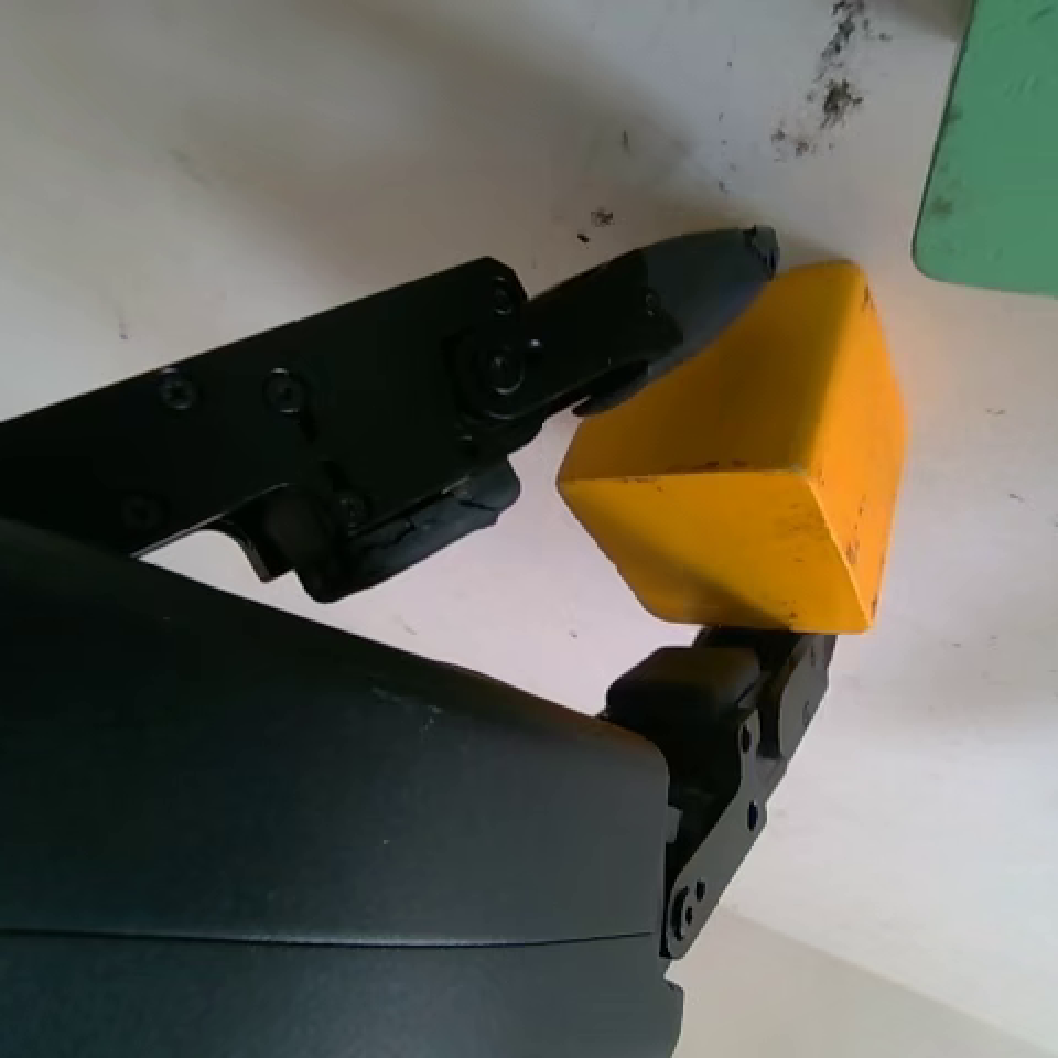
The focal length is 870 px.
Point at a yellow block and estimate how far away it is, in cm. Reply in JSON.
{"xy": [737, 490], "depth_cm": 12.9}
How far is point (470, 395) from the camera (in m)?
0.091
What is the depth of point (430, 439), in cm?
9.0
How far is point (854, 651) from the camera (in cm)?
26.5
